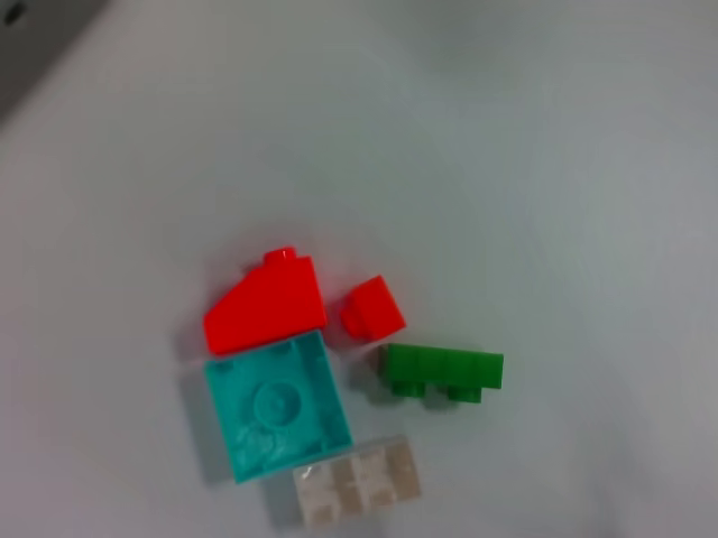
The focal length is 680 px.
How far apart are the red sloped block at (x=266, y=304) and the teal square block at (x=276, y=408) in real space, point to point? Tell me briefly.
Looks like 1.1in.
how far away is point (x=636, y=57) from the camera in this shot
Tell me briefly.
About 8.6in.
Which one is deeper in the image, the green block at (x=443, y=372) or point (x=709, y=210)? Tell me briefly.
The more distant is point (x=709, y=210).
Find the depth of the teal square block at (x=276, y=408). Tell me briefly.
Estimated at 7.2in.
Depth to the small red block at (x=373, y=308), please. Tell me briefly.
The small red block at (x=373, y=308) sits about 7.2in away.
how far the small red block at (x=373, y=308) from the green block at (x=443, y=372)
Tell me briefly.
Around 1.0in.
